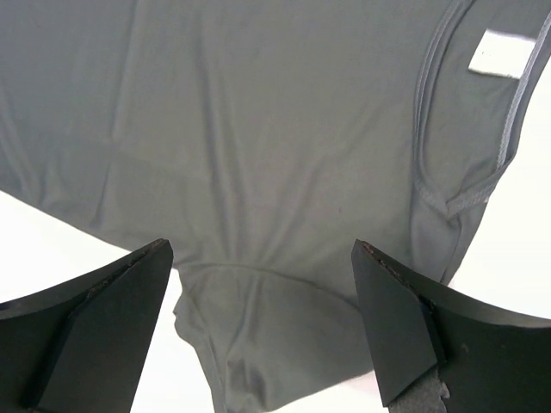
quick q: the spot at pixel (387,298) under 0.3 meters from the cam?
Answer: yes
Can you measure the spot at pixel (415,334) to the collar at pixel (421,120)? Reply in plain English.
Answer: It's about 0.185 meters.
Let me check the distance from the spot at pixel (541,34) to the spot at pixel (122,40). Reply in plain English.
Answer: 0.327 meters or so.
